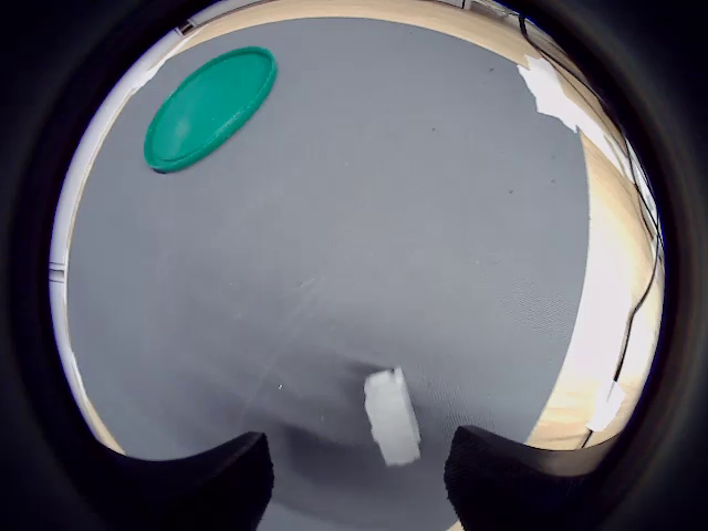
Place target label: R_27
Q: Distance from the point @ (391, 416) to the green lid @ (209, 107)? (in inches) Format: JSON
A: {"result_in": 5.8}
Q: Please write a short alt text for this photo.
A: Wrist-camera view of a gripper over a grey mat
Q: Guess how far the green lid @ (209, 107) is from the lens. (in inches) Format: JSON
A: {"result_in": 4.3}
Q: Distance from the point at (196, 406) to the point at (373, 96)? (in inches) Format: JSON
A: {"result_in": 5.8}
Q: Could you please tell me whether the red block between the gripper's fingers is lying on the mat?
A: The block between the gripper's fingers is white rather than red, and it appears to be at or just above the grey mat.
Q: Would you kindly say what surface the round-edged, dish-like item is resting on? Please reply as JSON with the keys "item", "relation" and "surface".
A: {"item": "green lid-like oval", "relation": "on", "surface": "grey mat"}
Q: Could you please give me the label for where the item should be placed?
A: R_27
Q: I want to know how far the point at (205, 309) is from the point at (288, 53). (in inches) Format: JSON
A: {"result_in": 5.1}
